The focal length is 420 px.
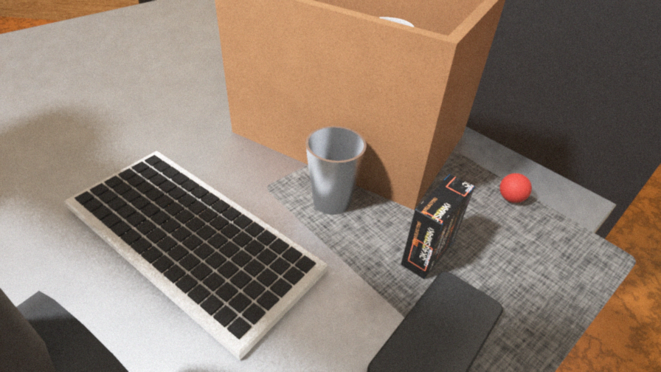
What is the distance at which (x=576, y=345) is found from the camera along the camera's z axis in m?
1.349

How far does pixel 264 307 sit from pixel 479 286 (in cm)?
23.1

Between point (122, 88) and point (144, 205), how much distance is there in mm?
324

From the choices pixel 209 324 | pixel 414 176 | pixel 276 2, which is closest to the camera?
pixel 209 324

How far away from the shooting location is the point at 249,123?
0.613 meters

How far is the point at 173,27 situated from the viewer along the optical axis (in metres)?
0.920

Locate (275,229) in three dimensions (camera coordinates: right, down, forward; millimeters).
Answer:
(-66, 52, 506)

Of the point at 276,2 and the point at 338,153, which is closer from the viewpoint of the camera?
the point at 276,2

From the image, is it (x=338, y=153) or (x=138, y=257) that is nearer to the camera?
(x=138, y=257)

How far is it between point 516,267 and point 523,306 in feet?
0.168

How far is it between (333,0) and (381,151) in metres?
0.277

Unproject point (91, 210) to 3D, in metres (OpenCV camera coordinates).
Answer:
(-0.278, 0.029, 0.491)

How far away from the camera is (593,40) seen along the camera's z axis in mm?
816

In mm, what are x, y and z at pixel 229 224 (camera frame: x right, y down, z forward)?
(-116, 44, 485)

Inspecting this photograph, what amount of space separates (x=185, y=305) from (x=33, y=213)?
0.249 meters

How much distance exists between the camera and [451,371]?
380 mm

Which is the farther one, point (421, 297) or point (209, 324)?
point (421, 297)

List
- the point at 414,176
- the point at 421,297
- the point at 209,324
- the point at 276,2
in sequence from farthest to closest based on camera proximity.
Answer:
the point at 414,176
the point at 276,2
the point at 421,297
the point at 209,324

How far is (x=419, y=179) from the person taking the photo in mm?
507

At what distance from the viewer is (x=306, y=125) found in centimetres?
55.5

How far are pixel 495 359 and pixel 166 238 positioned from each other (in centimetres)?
35.9

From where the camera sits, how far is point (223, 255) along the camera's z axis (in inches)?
17.95

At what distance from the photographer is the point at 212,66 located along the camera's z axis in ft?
2.617
